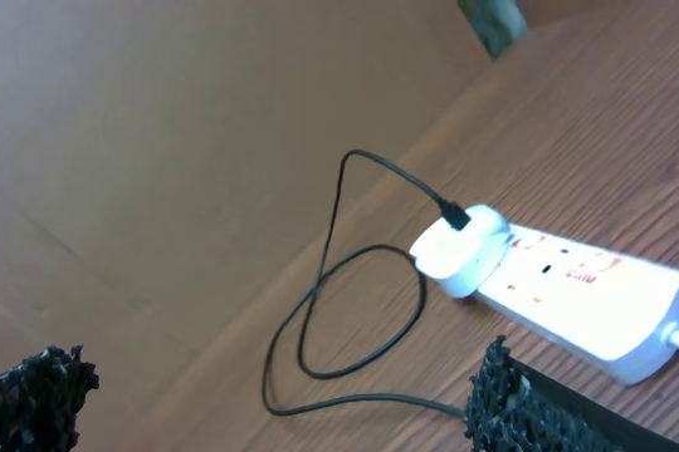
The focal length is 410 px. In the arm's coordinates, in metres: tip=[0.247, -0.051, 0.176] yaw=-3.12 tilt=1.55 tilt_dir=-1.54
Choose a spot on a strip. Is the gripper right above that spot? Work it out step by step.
Strip: at (587, 276)
Spot straight below the gripper: below the picture
Gap right in the picture ~ 0.091 m
Gap up in the picture ~ 0.135 m
Picture right, in the arm's axes = (cos(yaw), sin(yaw)) = (cos(-3.12), sin(-3.12)) = (-1.000, -0.022)
Picture up, in the arm's axes = (-sin(yaw), cos(yaw)) = (0.022, -1.000)
Move = gap right * picture right + gap up * picture up = 0.091 * (-1.000, -0.022) + 0.135 * (0.022, -1.000) = (-0.088, -0.137) m
Target = tip + move = (0.247, -0.051) + (-0.088, -0.137) = (0.159, -0.188) m
Distance to move = sqrt((-0.088)**2 + (-0.137)**2) = 0.163 m
Lined up (within 0.02 m)? 0.163 >= 0.02, so no
